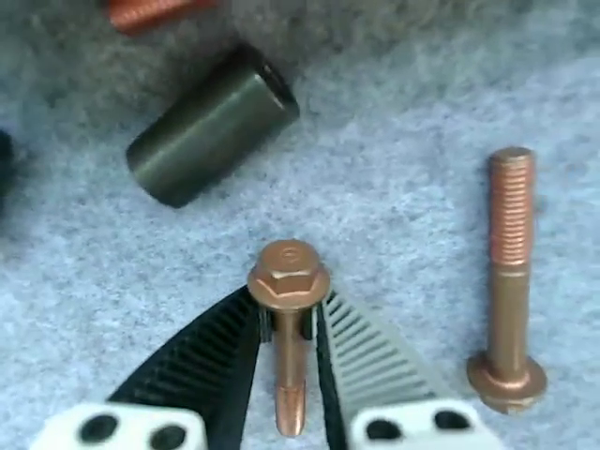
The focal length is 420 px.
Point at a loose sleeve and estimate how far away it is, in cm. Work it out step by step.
Pixel: (212, 126)
Opposite edges: (182, 97), (240, 163)
Size in the image = sqrt((240 - 182)^2 + (163 - 97)^2) = 88 px
Physical size ≈ 1.7 cm
Distance = focal length * physical size / size in the image = 420 * 1.7 / 88 = 8.1 cm
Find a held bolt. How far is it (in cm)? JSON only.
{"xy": [287, 278], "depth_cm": 10.1}
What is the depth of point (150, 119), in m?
0.094
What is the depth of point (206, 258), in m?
0.113
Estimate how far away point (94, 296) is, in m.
0.120
